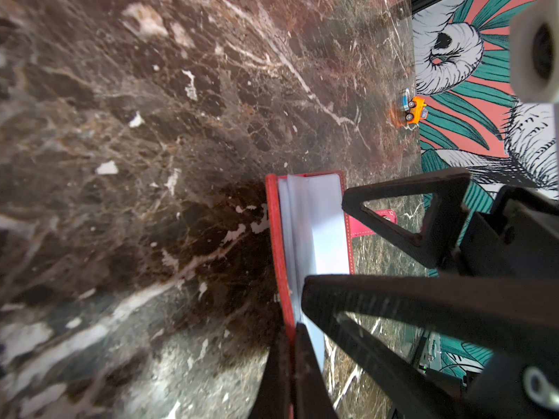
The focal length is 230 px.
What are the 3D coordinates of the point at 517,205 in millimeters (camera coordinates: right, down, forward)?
(127, -2, 118)

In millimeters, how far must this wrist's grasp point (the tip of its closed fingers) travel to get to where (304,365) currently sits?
25

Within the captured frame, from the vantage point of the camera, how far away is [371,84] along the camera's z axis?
301 mm

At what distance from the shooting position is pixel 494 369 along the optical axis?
0.06 meters

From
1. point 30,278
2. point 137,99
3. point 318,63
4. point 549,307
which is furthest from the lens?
point 318,63

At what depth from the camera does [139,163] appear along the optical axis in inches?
3.69

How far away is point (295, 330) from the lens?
0.09 meters

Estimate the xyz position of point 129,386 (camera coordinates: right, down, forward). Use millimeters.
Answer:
(-54, 60, 89)

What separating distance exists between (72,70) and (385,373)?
0.14m

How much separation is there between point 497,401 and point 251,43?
0.18 m

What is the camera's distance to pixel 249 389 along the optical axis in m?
0.13

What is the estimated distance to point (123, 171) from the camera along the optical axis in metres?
0.09

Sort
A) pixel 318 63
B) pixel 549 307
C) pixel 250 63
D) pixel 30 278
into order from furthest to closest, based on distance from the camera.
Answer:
pixel 318 63
pixel 250 63
pixel 30 278
pixel 549 307

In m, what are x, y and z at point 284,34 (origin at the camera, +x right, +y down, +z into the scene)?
(0.004, -0.118, 0.165)

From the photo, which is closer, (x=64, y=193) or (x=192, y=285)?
(x=64, y=193)

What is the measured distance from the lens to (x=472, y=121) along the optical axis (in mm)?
548

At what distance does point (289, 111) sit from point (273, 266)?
0.331 ft

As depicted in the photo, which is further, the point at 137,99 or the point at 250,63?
the point at 250,63

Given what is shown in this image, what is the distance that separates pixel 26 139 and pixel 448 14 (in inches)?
32.85

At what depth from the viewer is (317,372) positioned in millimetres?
69

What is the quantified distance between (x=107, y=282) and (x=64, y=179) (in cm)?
3.4

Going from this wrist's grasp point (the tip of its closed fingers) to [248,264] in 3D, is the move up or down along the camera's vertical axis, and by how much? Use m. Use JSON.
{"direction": "up", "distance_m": 0.020}

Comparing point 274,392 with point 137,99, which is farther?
point 137,99

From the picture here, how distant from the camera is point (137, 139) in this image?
0.09 metres

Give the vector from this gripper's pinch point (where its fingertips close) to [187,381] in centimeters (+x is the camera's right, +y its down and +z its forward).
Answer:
(-4.5, 2.1, 0.9)

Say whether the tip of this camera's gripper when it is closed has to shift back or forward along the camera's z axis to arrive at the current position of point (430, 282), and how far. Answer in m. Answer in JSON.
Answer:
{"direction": "back", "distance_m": 0.030}
